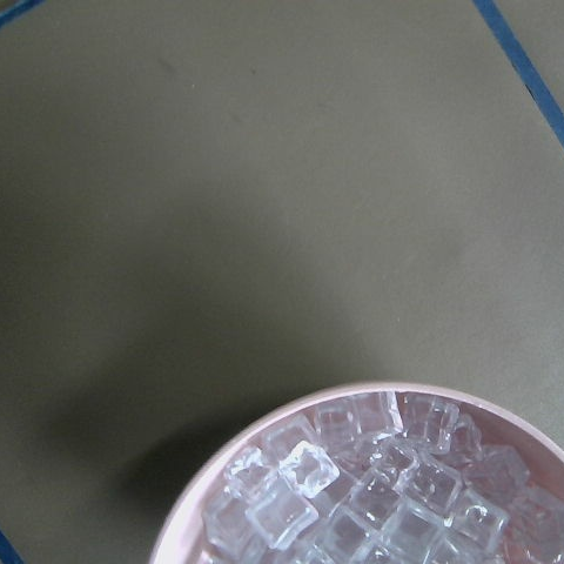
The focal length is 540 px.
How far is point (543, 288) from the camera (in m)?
0.319
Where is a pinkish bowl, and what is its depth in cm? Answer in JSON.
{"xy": [555, 470], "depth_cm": 24.3}
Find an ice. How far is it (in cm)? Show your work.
Position in the image: (280, 514)
Edge pixels: (259, 535), (298, 496)
Apparent size = √((298 - 259)² + (535 - 496)²) = 55 px
True size ≈ 2.6 cm
Distance = focal length × true size / apparent size = 540 × 2.6 / 55 = 25.5 cm
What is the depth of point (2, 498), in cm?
31.1
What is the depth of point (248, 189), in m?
0.311
